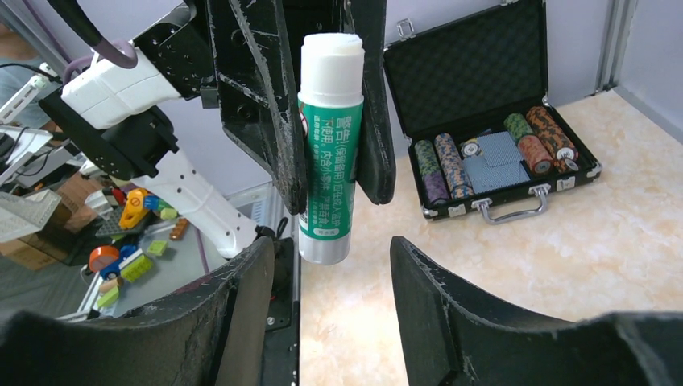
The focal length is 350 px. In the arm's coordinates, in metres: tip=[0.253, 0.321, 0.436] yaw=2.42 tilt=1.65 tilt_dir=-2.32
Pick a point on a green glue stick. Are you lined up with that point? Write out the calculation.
Green glue stick: pixel (333, 54)
Going straight down, the gripper lands at: (332, 243)
Gap right in the image ≈ 0.027 m
Gap up in the image ≈ -0.004 m
Image right, in the arm's axes = (cos(yaw), sin(yaw)) = (cos(2.42), sin(2.42)) = (-0.751, 0.661)
Image up, in the arm's axes = (-sin(yaw), cos(yaw)) = (-0.661, -0.751)
Move = gap right * image right + gap up * image up = 0.027 * (-0.751, 0.661) + (-0.004) * (-0.661, -0.751) = (-0.018, 0.021) m
Target = tip + move = (0.253, 0.321) + (-0.018, 0.021) = (0.235, 0.342) m
Distance to move = sqrt((-0.018)^2 + 0.021^2) = 0.028 m
Lined up (within 0.02 m)? 0.028 >= 0.02, so no
